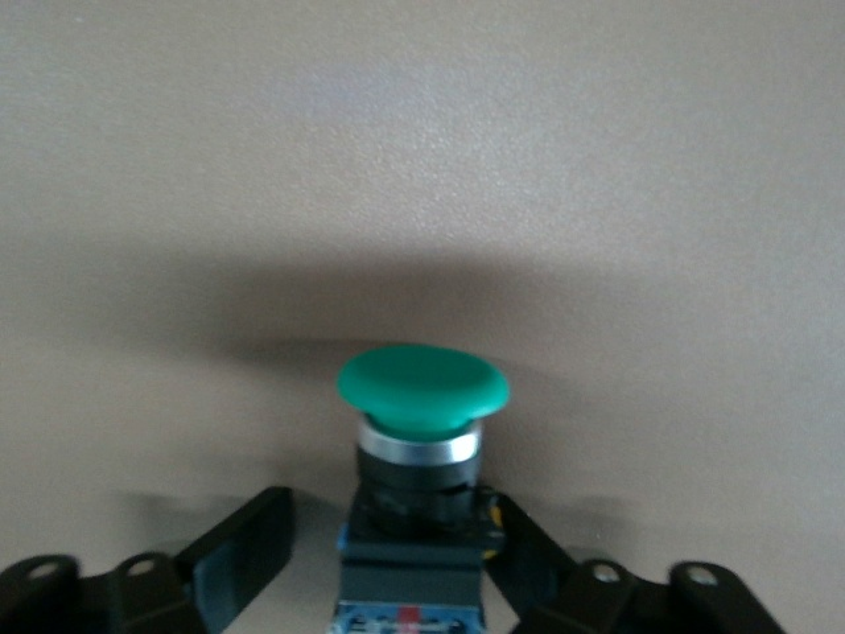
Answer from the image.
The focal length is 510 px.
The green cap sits one hundred eight millimetres from the camera.
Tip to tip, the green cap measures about thirty-eight millimetres.
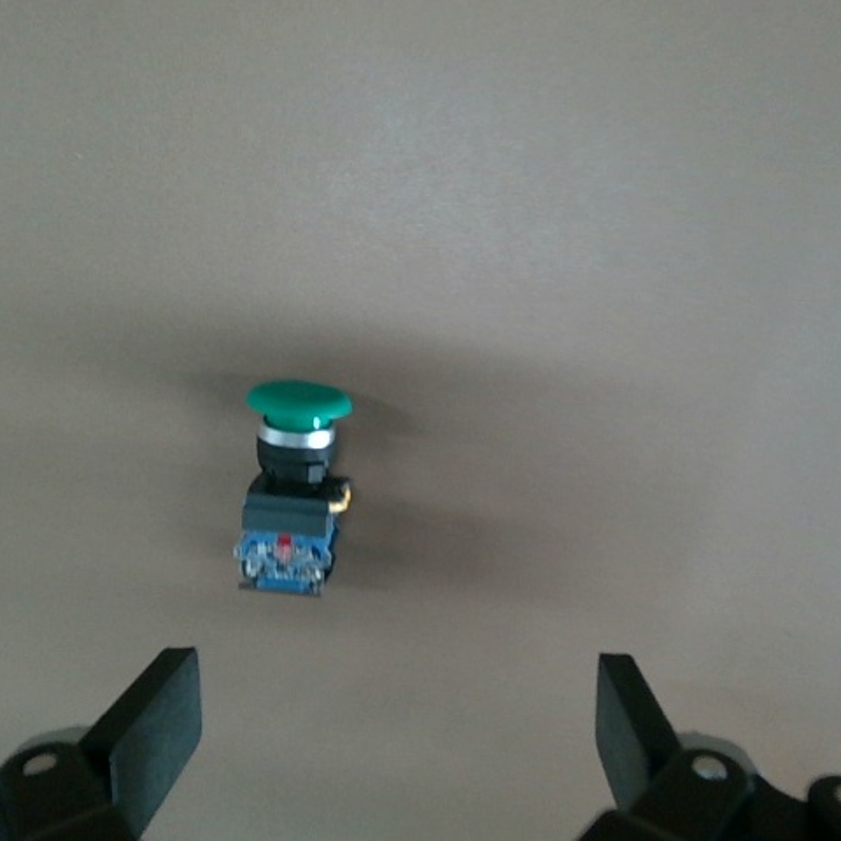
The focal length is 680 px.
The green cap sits two hundred forty-nine millimetres from the camera.
